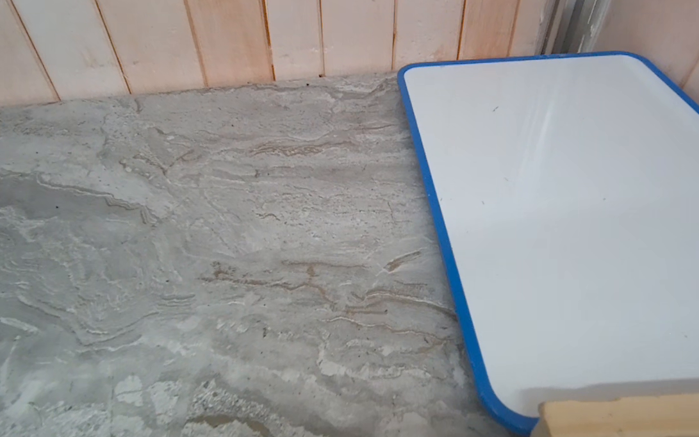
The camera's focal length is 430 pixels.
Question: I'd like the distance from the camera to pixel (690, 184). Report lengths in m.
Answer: 0.260 metres

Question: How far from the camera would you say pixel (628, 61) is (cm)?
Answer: 37.5 centimetres

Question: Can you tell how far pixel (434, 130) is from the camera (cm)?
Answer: 31.6 centimetres

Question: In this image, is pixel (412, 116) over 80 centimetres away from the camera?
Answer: no

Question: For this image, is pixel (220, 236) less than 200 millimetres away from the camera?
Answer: no

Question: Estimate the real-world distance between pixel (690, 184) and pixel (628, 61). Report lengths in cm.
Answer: 15.8 centimetres

